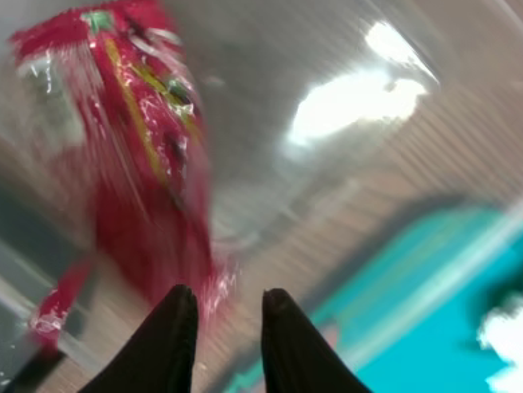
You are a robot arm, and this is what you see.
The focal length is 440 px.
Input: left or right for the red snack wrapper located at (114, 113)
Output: left
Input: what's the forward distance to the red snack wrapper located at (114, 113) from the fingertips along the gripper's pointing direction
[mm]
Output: 122
